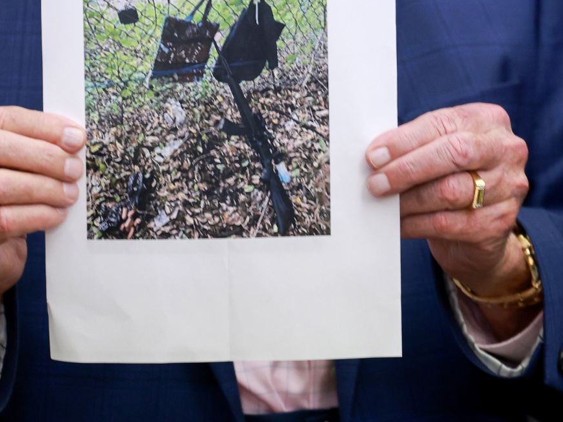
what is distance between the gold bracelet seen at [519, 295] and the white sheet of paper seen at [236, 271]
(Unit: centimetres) approximately 20.3 cm
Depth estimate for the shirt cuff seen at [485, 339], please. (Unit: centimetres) approximately 86.8 cm
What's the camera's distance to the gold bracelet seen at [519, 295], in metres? approximately 0.834 m
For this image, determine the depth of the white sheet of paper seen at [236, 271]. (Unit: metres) approximately 0.757 m
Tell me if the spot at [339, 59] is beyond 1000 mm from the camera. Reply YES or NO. NO
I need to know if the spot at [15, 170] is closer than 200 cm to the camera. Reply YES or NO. YES
